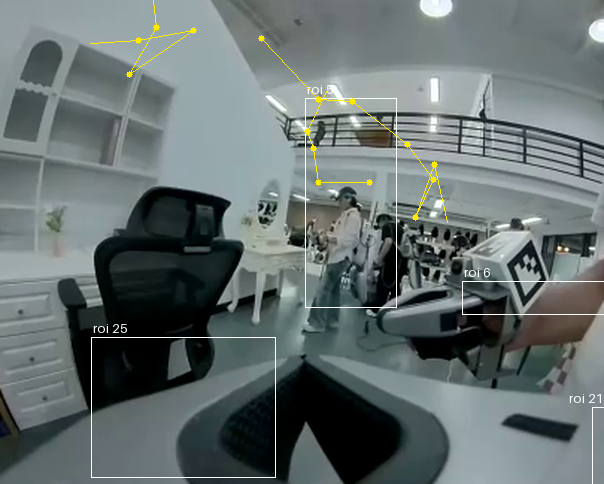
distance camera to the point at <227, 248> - 30.3 inches
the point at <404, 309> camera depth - 8.9 inches
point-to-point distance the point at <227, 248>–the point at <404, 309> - 26.1 inches
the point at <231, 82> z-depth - 71.4 inches
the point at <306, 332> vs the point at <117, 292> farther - the point at <306, 332>
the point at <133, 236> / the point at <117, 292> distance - 6.6 inches
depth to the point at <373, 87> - 238.9 inches
